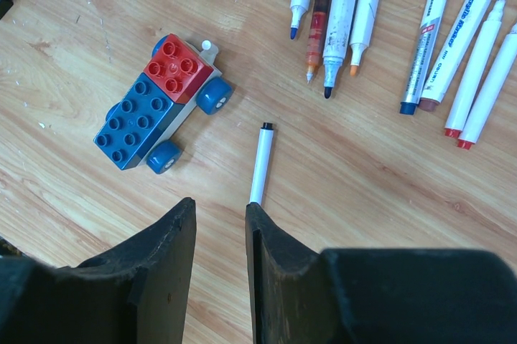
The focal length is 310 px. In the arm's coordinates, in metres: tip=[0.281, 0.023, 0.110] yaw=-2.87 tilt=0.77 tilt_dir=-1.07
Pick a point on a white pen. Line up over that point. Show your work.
White pen: at (515, 39)
Going straight down, the gripper lands at: (251, 178)
Gap right in the picture ≈ 0.160 m
Gap up in the picture ≈ 0.089 m
Picture right, in the arm's axes = (cos(yaw), sin(yaw)) = (cos(-2.87), sin(-2.87)) = (-0.963, -0.268)
Picture up, in the arm's axes = (-sin(yaw), cos(yaw)) = (0.268, -0.963)
Move = gap right * picture right + gap up * picture up = 0.160 * (-0.963, -0.268) + 0.089 * (0.268, -0.963) = (-0.130, -0.129) m
New position = tip + move = (0.281, 0.023) + (-0.130, -0.129) = (0.151, -0.106) m
Distance to move = sqrt((-0.130)^2 + (-0.129)^2) = 0.183 m
Lined up before the move (within 0.02 m)? 0.183 >= 0.02, so no
